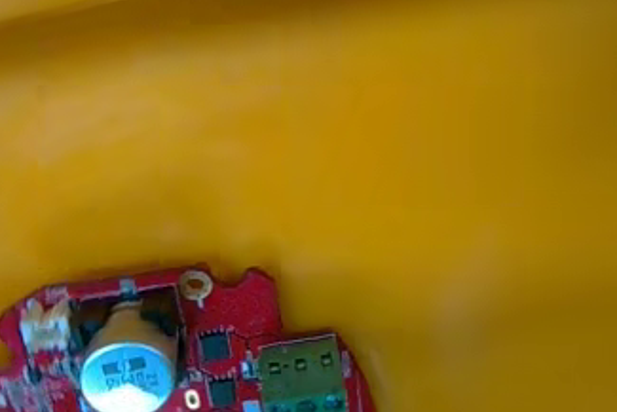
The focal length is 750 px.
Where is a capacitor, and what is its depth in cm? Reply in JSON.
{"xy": [130, 365], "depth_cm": 12.5}
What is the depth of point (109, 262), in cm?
14.6
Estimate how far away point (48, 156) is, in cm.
13.7
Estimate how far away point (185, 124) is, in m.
0.135
